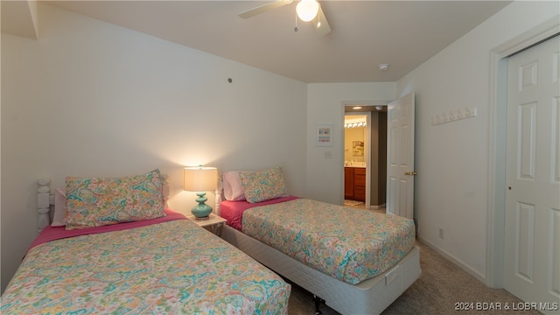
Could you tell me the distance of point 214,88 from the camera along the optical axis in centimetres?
294

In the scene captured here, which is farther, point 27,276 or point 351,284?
point 351,284

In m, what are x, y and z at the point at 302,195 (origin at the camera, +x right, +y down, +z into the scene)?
(0.37, 0.63, 3.94)

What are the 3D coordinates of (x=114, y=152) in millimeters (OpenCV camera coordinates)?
(-1571, -46, 2250)

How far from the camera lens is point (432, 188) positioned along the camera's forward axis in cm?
293

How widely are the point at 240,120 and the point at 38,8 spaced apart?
2.03 m

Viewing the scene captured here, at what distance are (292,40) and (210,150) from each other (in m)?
1.56

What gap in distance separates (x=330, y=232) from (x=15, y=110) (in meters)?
2.59

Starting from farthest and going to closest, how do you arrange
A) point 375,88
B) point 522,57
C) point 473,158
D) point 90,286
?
1. point 375,88
2. point 473,158
3. point 522,57
4. point 90,286

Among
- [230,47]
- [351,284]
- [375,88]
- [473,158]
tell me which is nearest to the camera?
[351,284]

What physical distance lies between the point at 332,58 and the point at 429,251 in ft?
8.60

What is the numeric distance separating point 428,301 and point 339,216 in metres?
0.93

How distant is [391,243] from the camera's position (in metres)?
1.71

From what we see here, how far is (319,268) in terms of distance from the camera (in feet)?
5.48

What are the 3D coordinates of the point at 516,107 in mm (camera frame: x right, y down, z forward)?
(1928, -410, 1935)

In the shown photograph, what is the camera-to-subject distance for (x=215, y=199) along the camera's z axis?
2.87 metres

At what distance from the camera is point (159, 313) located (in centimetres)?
86

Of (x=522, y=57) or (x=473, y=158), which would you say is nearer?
(x=522, y=57)

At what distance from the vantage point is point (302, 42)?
254cm

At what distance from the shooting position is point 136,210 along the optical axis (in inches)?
76.5

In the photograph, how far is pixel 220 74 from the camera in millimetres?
2980

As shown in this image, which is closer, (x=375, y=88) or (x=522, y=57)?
(x=522, y=57)

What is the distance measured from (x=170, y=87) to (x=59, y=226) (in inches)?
61.8
